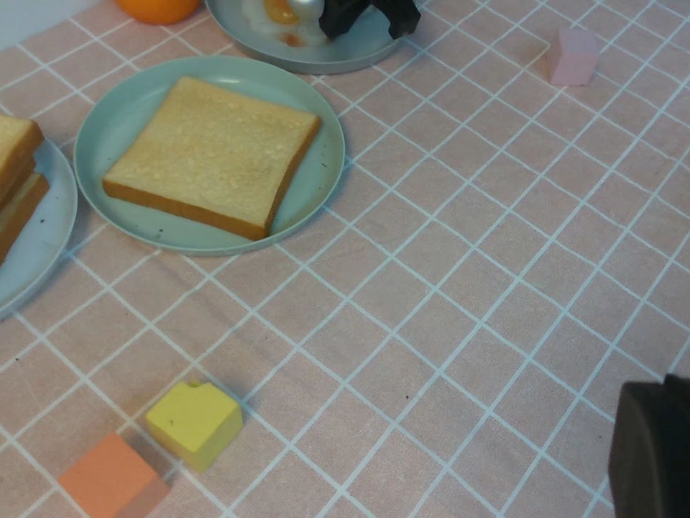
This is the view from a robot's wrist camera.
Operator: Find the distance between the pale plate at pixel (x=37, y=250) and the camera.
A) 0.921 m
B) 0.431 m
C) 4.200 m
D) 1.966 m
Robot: B) 0.431 m
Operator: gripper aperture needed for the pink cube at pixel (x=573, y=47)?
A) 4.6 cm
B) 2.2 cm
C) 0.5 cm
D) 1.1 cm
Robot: A) 4.6 cm
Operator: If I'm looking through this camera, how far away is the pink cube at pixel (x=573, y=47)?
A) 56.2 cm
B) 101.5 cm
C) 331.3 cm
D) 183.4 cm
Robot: A) 56.2 cm
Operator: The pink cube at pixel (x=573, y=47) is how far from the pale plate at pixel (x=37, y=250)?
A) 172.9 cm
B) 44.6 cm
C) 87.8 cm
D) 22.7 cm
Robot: B) 44.6 cm
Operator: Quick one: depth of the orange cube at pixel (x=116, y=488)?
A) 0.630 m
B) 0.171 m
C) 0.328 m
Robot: C) 0.328 m
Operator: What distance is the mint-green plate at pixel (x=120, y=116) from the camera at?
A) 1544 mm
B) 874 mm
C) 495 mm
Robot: C) 495 mm
